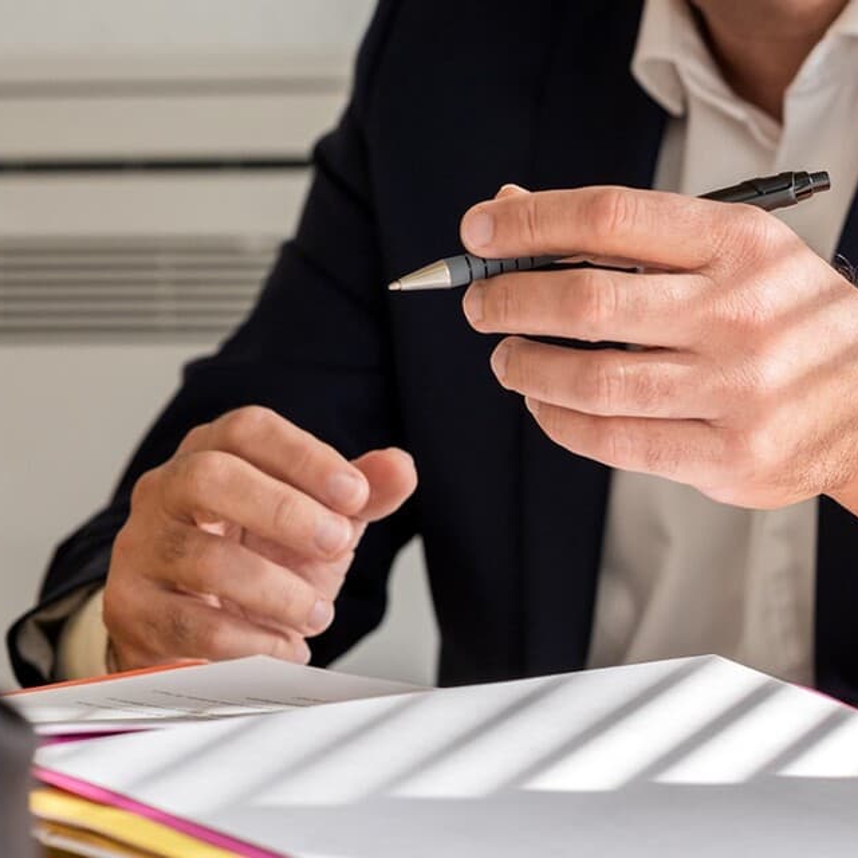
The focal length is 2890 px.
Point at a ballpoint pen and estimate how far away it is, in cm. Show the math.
Position in the image: (480, 266)
Edge pixels: (390, 287), (830, 180)
Size in pixels = √((830 - 390)² + (287 - 180)²) = 453 px
Physical size ≈ 13.8 cm
Depth = focal length × physical size / size in pixels = 2890 × 13.8 / 453 = 88.0 cm
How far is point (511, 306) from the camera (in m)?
0.809
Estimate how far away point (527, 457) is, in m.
1.108
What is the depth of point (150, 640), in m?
0.954
